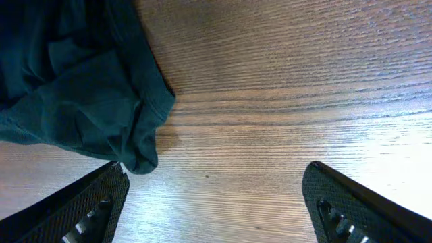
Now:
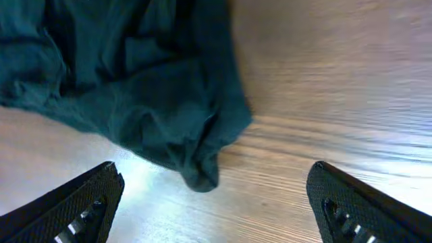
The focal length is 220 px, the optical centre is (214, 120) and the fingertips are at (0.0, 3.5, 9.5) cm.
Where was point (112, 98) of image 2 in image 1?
[41, 101]
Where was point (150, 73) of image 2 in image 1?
[73, 71]
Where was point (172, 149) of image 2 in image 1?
[112, 141]
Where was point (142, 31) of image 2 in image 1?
[61, 33]
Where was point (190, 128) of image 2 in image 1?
[120, 116]
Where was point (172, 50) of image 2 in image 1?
[92, 47]
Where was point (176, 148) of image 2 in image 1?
[116, 139]
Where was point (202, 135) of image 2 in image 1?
[134, 121]
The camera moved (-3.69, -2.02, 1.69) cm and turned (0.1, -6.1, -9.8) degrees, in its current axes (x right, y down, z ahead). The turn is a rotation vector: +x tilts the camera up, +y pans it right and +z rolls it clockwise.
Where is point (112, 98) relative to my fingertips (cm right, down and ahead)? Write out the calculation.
In image 1: (41, 101)
Lens distortion: small
With the camera's turn undone = (41, 101) rotated by (-0.1, 6.1, 9.8) degrees = (81, 78)
Disparity in x = 81 - 112 = -31 px
Pixels from centre = 81 - 214 = -133 px
Depth = (focal length · move right - pixels from centre · move ahead) / disparity = (220 · (-3.69) - (-133) · 1.69) / (-31) = (-811.8 - (-224.77)) / (-31) = -587.03 / (-31) = 18.9 cm
Right of the camera = (x - centre x) · depth / focal length = (112 - 214) · 18.9 / 220 = -8.8 cm
Down from the camera = (y - centre y) · depth / focal length = (98 - 120) · 18.9 / 220 = -1.9 cm
Offset = (right, down, depth) - fingertips = (-8.8, -1.9, 18.9) - (0.0, 3.5, 9.5) = (-8.8, -5.4, 9.4) cm
Would closing now pinch that exact spot? no
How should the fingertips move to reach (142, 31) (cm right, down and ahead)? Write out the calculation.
In image 1: (61, 33)
Lens distortion: small
With the camera's turn undone = (61, 33) rotated by (-0.1, 6.1, 9.8) degrees = (109, 17)
Disparity in x = 109 - 142 = -33 px
Pixels from centre = 109 - 214 = -105 px
Depth = (focal length · move right - pixels from centre · move ahead) / disparity = (220 · (-3.69) - (-105) · 1.69) / (-33) = (-811.8 - (-177.45)) / (-33) = -634.35 / (-33) = 19.2 cm
Right of the camera = (x - centre x) · depth / focal length = (142 - 214) · 19.2 / 220 = -6.3 cm
Down from the camera = (y - centre y) · depth / focal length = (31 - 120) · 19.2 / 220 = -7.8 cm
Offset = (right, down, depth) - fingertips = (-6.3, -7.8, 19.2) - (0.0, 3.5, 9.5) = (-6.3, -11.3, 9.7) cm
Would closing now pinch that exact spot? no
